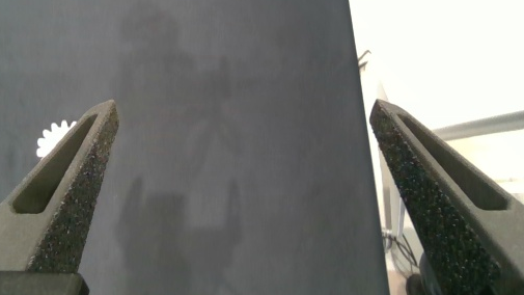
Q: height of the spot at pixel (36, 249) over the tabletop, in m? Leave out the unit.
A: 0.289
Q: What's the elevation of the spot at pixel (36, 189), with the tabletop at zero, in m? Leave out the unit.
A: 0.274
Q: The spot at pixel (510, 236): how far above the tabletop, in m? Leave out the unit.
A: 0.308
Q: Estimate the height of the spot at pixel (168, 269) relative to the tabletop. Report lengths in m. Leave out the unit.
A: 0.000
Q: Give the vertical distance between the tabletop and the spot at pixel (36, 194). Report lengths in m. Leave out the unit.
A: 0.274
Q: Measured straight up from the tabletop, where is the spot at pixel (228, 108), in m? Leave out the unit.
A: 0.000
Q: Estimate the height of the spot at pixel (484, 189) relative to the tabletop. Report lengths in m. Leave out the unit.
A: 0.297
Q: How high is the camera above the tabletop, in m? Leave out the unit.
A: 0.367
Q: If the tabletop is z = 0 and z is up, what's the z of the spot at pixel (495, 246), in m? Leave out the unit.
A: 0.308
